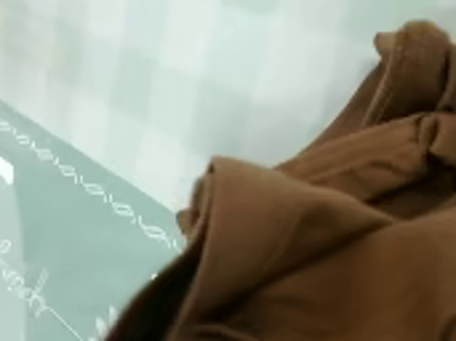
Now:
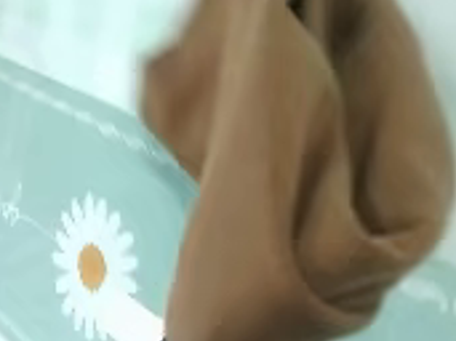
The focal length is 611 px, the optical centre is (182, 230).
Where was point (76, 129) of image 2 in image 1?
[107, 221]
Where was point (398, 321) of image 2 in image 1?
out of view
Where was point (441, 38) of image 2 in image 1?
out of view
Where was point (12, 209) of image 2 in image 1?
[34, 297]
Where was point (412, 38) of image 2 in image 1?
out of view
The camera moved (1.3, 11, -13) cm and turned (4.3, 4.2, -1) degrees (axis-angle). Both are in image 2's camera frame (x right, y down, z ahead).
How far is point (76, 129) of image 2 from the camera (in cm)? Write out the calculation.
Same point in image 1: (107, 221)
Lens distortion: small
Without the rotation = (107, 221) rotated by (-4.3, -4.2, 1) degrees = (61, 265)
Disparity in y = 265 - 129 = 136 px
Pixels from centre = 265 - 230 = 35 px
Depth = (focal length * move down - pixels from centre * move ahead) / disparity = (611 * 11 - 35 * (-13)) / 136 = (6721 - (-455)) / 136 = 7176 / 136 = 52.8 cm
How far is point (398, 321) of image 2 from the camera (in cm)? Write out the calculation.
Same point in image 1: out of view, so can't triangulate
Estimated depth ≈ 33.2 cm
